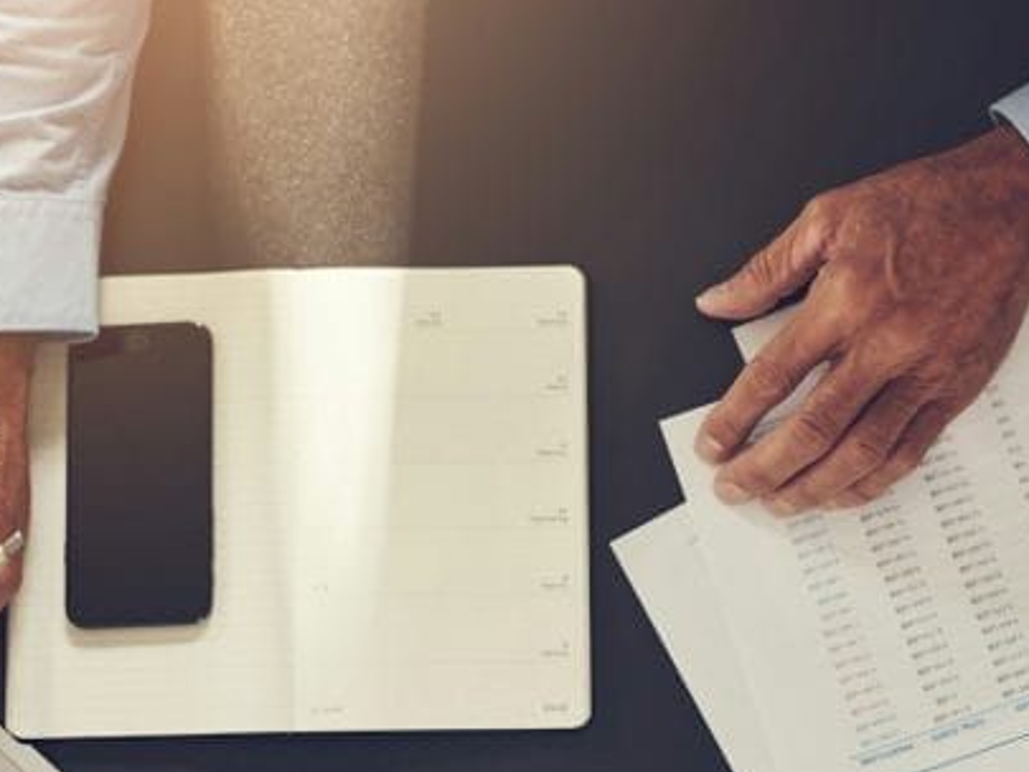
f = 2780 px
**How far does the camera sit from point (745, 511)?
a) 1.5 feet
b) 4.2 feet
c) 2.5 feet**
b

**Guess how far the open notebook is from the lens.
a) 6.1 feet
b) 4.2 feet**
b

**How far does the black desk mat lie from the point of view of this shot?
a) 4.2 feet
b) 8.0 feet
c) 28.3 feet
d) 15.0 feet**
a

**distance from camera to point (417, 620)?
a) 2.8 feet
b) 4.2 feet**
b

